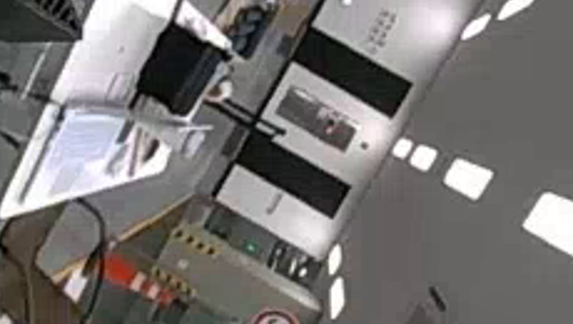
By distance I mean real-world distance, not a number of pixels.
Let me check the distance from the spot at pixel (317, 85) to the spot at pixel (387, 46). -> 1.36 metres
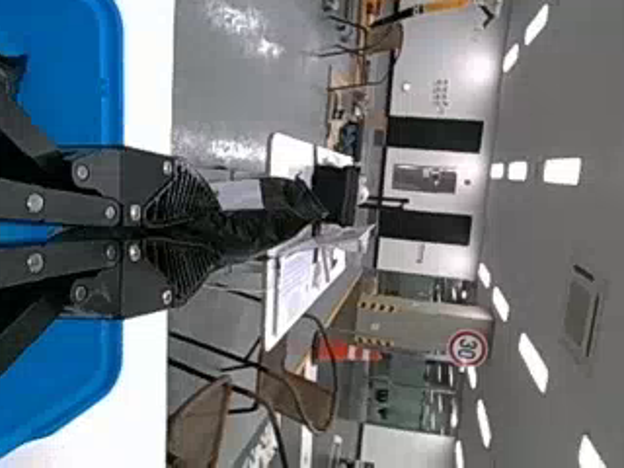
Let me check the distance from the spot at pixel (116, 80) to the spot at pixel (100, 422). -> 0.37 metres
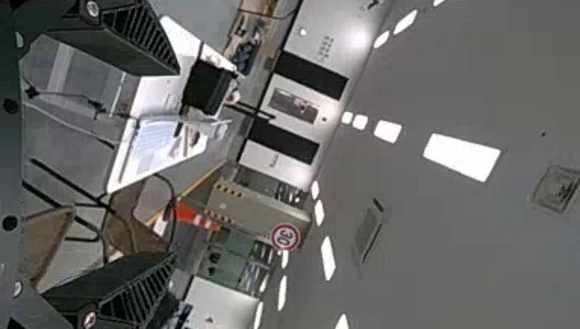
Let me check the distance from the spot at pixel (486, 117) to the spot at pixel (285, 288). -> 6.21 metres
